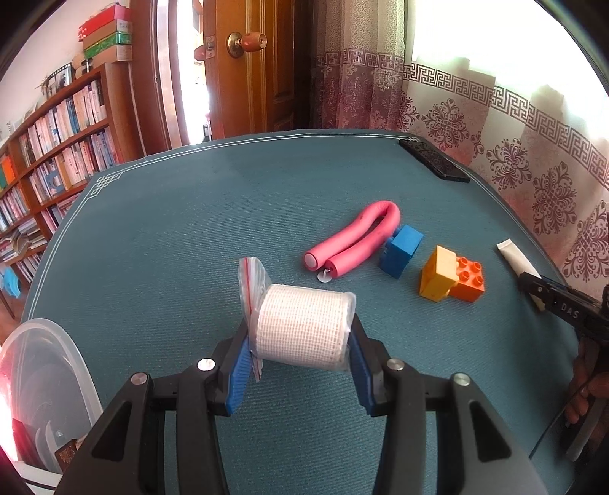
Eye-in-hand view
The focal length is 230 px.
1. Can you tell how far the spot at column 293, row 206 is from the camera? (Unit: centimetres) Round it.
24 centimetres
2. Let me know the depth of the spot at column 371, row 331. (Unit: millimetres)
153 millimetres
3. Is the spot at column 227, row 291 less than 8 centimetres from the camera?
no
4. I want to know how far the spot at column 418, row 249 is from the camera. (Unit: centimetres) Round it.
21 centimetres
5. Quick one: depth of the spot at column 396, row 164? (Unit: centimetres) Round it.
34 centimetres
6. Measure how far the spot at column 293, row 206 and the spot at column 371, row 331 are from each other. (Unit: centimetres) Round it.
15 centimetres
